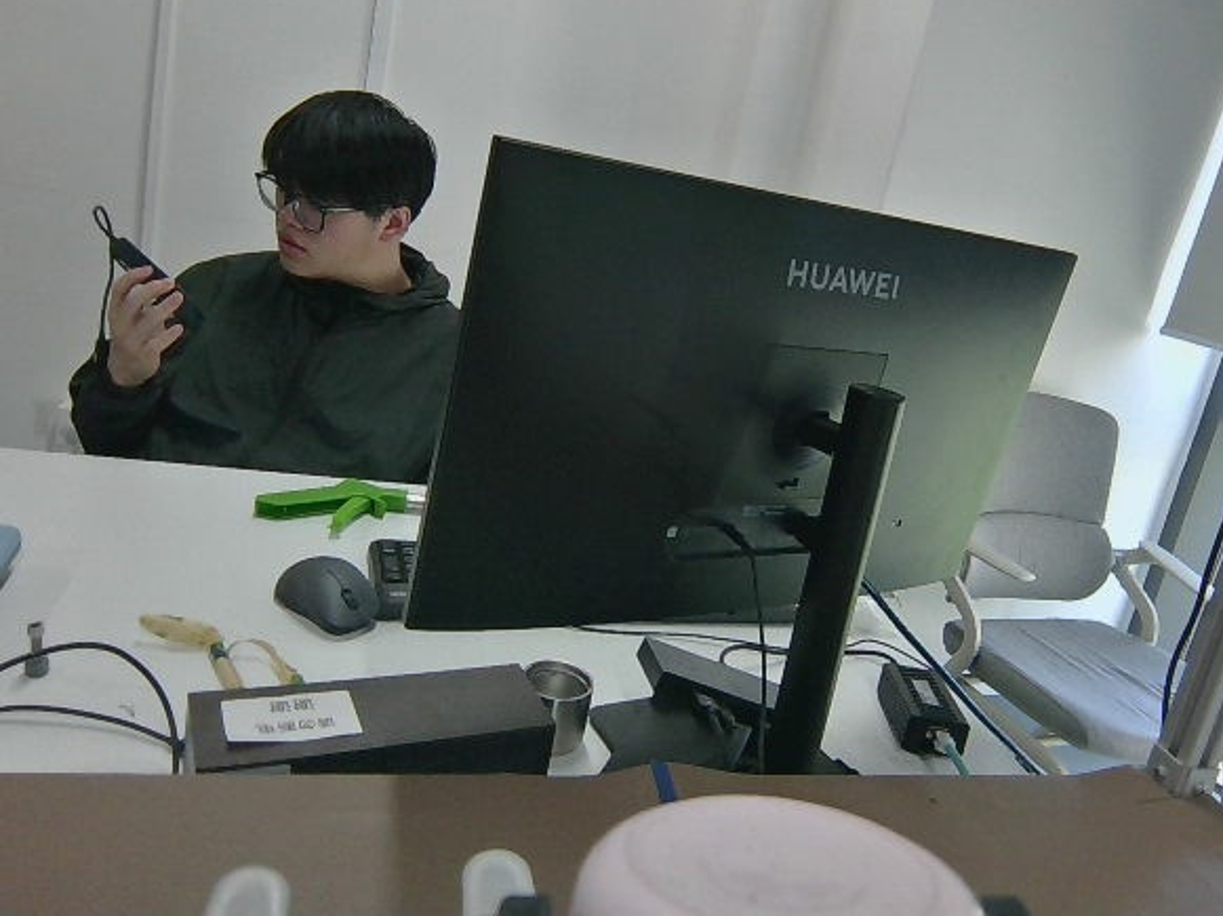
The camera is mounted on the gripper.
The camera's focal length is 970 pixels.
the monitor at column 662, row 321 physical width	31.4 centimetres
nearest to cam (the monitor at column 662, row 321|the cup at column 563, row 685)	the monitor
